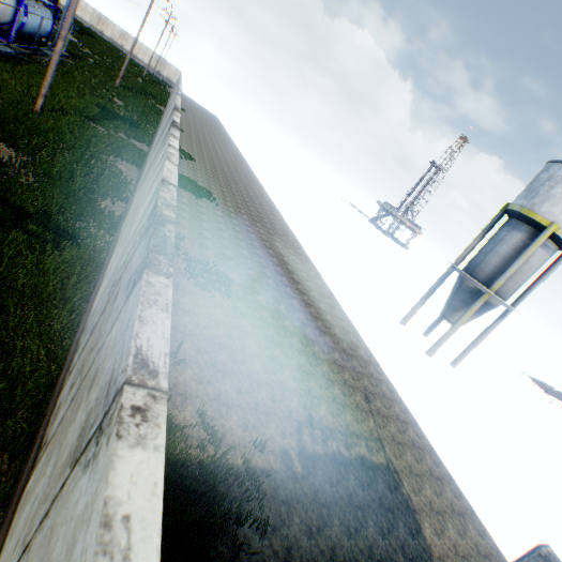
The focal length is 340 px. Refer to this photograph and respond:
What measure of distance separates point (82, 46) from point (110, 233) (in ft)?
149

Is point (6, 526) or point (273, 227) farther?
point (273, 227)

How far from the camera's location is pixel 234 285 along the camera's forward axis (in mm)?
12731

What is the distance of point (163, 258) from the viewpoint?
2.93 metres

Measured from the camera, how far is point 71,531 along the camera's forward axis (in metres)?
1.43

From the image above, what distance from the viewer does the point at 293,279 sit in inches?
678

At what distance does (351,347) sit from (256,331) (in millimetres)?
5277

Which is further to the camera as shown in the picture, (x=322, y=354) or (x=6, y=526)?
(x=322, y=354)

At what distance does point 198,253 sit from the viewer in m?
13.2

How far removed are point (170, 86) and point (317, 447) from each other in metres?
79.7

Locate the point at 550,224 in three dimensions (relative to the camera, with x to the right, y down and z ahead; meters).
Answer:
(14.28, -2.98, 17.41)

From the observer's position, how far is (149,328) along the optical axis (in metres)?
2.12

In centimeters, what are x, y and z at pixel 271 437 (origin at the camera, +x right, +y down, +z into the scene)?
(-20, 343, 743)

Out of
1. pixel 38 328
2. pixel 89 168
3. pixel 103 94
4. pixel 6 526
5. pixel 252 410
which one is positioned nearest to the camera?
pixel 6 526

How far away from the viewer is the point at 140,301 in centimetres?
229

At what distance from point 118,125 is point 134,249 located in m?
20.3

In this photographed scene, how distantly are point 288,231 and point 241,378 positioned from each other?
725 inches

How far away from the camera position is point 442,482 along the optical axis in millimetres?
9785

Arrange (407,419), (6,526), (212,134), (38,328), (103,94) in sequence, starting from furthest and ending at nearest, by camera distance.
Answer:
(212,134) > (103,94) > (407,419) > (38,328) > (6,526)

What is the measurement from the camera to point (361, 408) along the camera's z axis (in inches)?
418

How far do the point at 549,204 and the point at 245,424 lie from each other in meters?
19.5

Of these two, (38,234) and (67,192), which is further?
(67,192)

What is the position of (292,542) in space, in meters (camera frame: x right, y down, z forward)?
(0.21, 4.44, 5.70)
